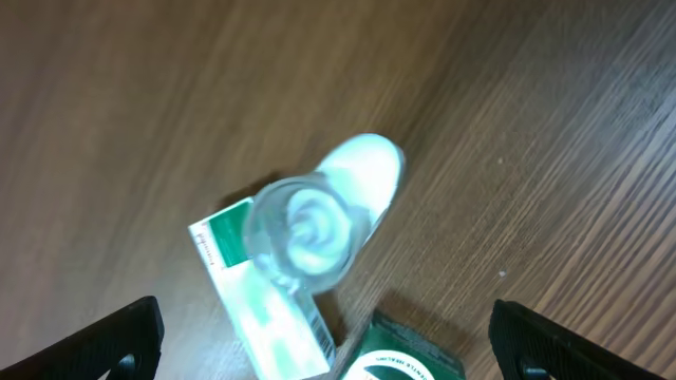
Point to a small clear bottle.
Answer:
(315,226)

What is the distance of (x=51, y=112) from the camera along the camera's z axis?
274 millimetres

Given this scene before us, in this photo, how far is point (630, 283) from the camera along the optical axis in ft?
0.63

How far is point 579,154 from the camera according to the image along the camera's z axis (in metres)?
0.19

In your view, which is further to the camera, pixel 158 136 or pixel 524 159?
pixel 158 136

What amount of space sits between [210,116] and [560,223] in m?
0.23

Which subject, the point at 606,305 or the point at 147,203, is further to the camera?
the point at 147,203

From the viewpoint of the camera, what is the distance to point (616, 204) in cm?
18.9

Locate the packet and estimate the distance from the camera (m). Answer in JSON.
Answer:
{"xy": [407, 362], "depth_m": 0.199}

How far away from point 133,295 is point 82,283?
0.167 ft

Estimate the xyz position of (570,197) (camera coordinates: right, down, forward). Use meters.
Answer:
(0.135, 0.005, 0.194)

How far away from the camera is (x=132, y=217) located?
0.867ft

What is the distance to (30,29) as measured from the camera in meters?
0.27

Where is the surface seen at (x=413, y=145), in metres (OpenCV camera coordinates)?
(0.049, -0.027, 0.211)

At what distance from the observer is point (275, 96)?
0.23 metres

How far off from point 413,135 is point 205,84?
0.15m

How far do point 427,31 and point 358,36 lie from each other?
0.04 metres

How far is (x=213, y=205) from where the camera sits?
0.25 metres

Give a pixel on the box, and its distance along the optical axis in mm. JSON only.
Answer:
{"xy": [268, 310], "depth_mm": 215}

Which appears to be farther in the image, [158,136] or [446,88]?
[158,136]
